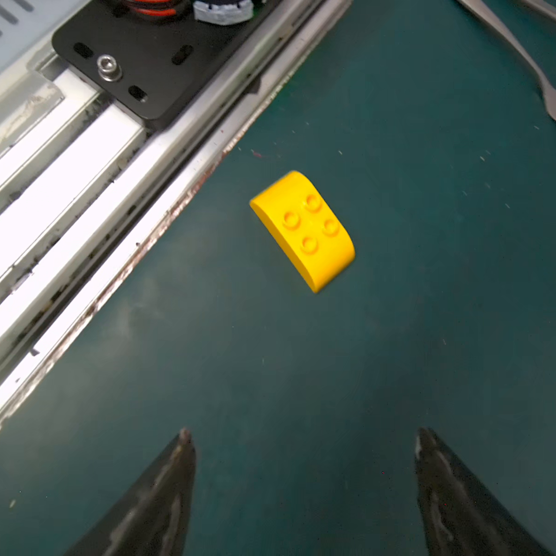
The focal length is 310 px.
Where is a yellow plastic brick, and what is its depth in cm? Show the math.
Location: (301, 223)
Opposite edges: (273, 184), (338, 273)
Size in the image = sqrt((338 - 273)^2 + (273 - 184)^2) = 110 px
Physical size ≈ 6.3 cm
Depth = focal length * physical size / size in the image = 310 * 6.3 / 110 = 17.8 cm
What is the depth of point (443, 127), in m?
0.243
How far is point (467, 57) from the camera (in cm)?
26.0
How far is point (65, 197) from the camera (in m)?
0.171
